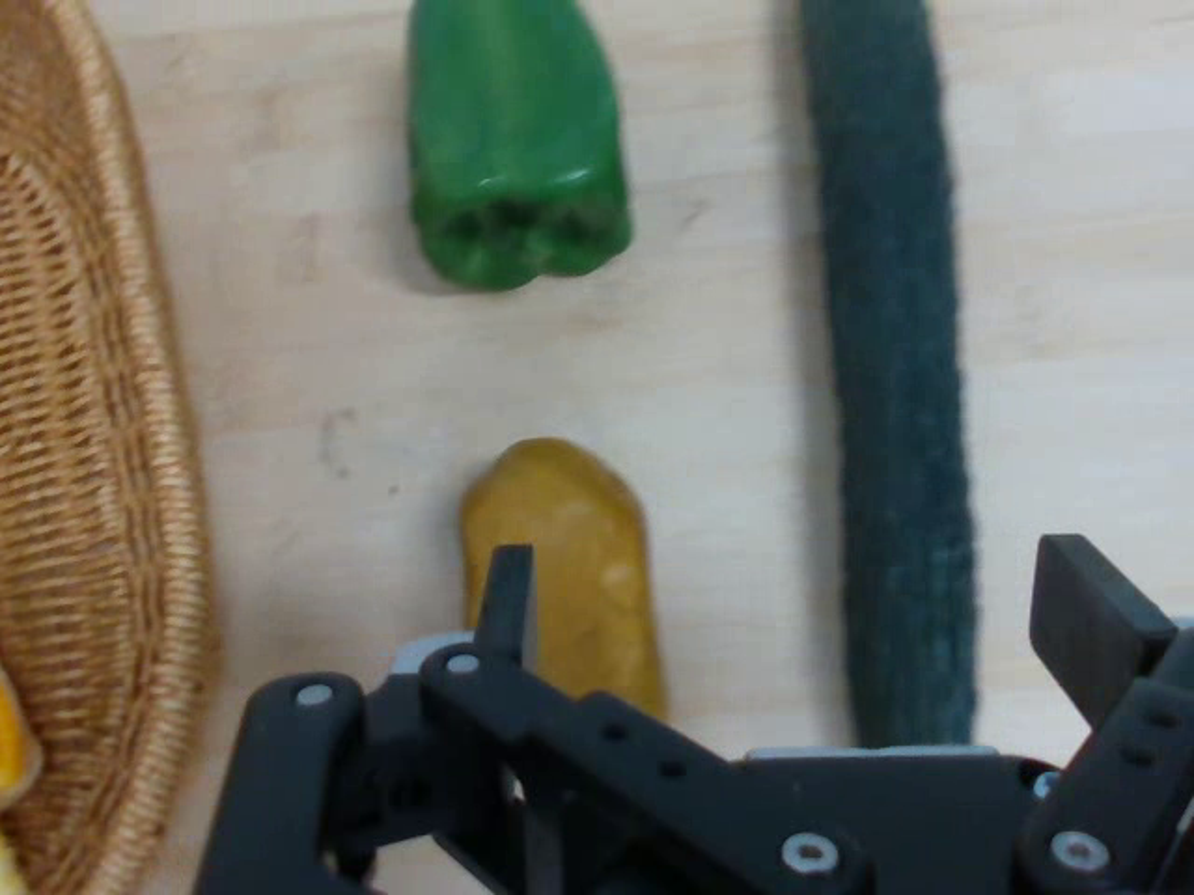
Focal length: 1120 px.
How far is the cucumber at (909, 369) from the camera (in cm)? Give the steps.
True size ≈ 3.3 cm
Endpoints: (835, 375), (960, 366)
Size in pixels = √((960 − 835)² + (375 − 366)²) = 125 px
Distance from the camera = focal length × true size ÷ size in pixels = 1120 × 3.3 ÷ 125 = 29.6 cm
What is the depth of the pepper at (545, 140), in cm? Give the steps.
True size ≈ 5.7 cm
Endpoints: (410, 147), (622, 137)
Size in pixels = √((622 − 410)² + (147 − 137)²) = 212 px
Distance from the camera = focal length × true size ÷ size in pixels = 1120 × 5.7 ÷ 212 = 30.1 cm
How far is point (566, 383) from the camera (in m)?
0.340
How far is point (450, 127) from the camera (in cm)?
30.2
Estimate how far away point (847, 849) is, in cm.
9.4
